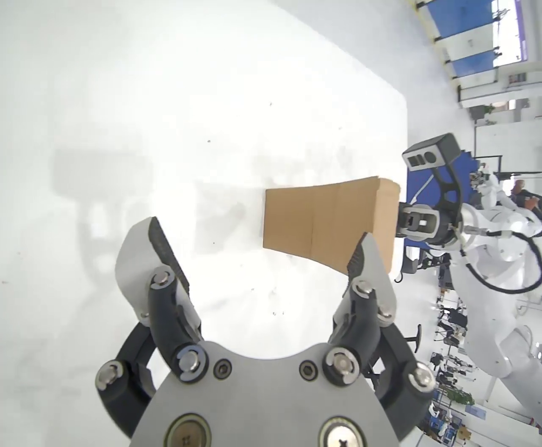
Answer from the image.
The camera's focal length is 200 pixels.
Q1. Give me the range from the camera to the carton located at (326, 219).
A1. 0.206 m

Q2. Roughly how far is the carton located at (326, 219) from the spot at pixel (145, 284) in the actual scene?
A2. 0.171 m

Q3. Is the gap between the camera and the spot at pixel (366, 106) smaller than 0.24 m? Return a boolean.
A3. false

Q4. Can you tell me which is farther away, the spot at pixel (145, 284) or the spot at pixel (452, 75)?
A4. the spot at pixel (452, 75)

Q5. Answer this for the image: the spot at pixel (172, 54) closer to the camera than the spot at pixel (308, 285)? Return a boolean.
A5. true

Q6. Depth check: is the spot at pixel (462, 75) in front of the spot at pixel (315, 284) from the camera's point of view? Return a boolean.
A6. false

